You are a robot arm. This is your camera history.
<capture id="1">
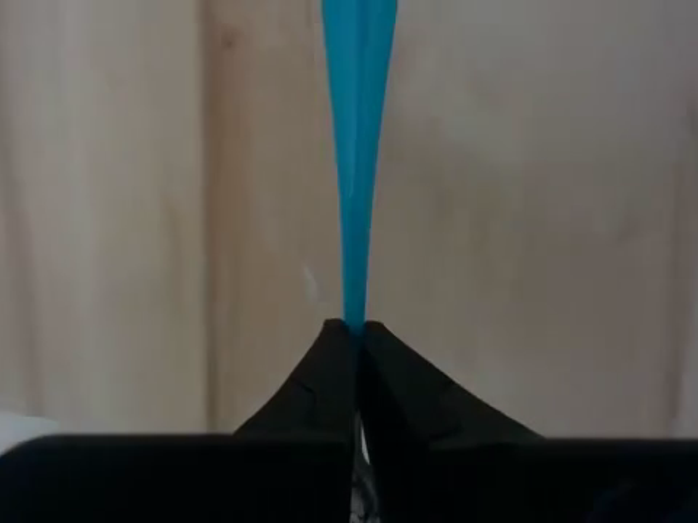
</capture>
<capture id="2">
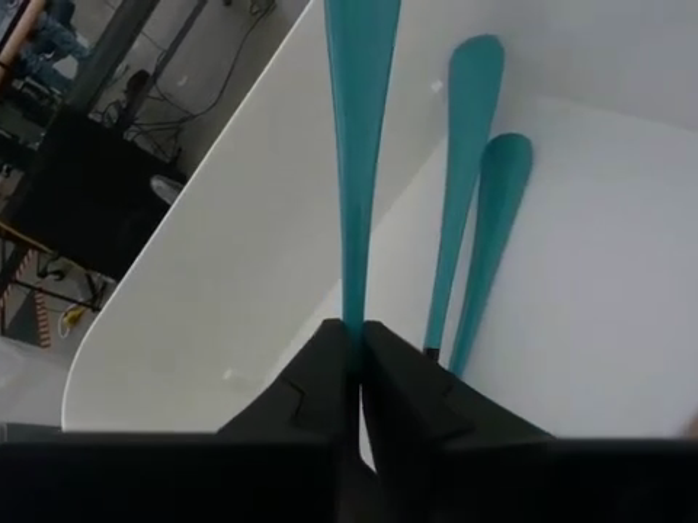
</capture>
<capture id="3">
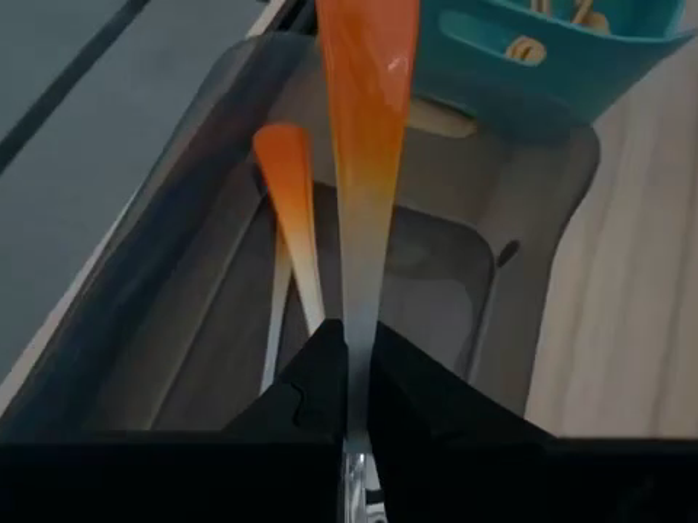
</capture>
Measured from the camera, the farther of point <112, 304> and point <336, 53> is point <112, 304>.
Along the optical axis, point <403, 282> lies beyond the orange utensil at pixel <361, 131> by 4.1in.
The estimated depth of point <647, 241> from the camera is 9.3in.
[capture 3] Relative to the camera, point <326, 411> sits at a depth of 2.5in.
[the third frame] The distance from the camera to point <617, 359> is 8.3in.
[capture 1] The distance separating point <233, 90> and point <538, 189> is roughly 3.7in.
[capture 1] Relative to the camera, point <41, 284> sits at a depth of 6.2in.
